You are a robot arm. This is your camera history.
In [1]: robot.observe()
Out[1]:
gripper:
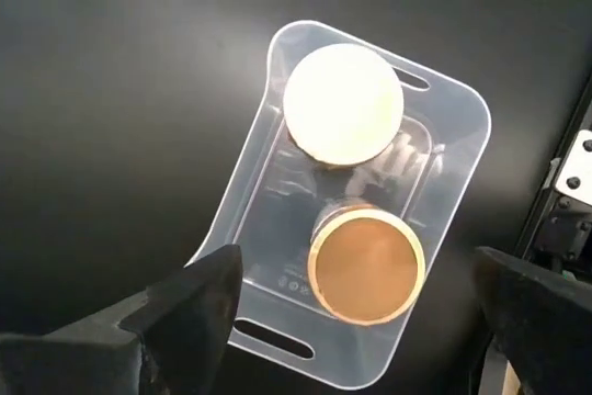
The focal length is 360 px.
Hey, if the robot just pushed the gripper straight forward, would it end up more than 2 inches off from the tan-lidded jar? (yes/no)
No
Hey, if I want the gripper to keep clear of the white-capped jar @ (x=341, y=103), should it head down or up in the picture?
Down
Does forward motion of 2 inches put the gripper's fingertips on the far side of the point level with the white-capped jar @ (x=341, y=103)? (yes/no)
No
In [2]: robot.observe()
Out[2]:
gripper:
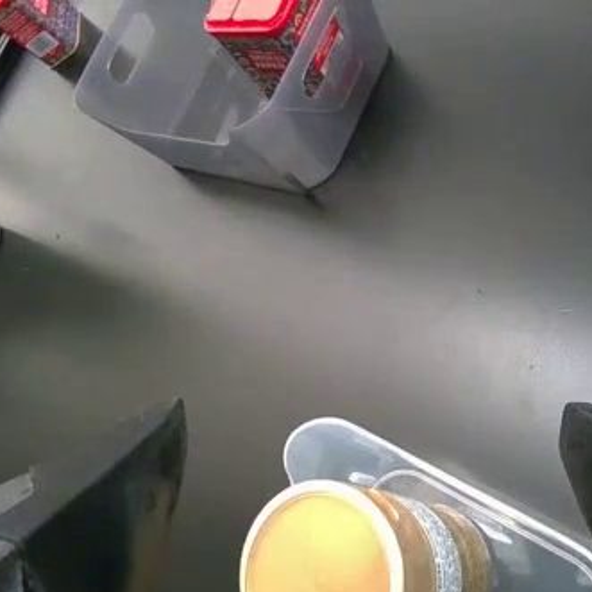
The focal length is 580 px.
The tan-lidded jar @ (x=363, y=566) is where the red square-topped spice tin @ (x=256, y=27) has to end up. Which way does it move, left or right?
Right
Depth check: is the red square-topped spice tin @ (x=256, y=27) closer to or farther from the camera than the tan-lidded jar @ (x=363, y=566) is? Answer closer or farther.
Farther
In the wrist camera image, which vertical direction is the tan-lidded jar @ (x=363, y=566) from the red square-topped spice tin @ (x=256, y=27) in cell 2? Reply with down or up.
Down
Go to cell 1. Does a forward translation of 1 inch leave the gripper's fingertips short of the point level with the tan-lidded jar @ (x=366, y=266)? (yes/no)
Yes
